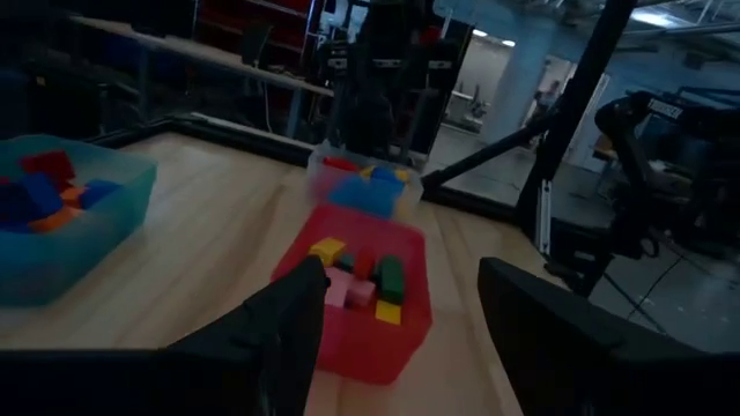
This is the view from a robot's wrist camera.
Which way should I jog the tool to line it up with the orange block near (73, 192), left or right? left
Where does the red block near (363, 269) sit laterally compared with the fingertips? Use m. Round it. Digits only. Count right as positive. -0.02
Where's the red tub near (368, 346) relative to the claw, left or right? left
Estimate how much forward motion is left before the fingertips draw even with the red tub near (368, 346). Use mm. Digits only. 132
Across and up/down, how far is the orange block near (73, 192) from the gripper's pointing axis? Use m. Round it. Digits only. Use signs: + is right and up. -0.30, -0.05
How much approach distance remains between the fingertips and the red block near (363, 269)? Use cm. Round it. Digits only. 24
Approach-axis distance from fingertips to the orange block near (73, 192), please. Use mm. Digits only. 248
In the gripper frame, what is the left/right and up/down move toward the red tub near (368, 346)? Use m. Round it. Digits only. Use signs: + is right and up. -0.01, -0.13
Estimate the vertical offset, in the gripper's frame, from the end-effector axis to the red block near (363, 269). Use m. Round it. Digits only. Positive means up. -0.13
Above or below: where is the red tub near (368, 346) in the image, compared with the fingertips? below
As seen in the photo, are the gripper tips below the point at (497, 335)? no
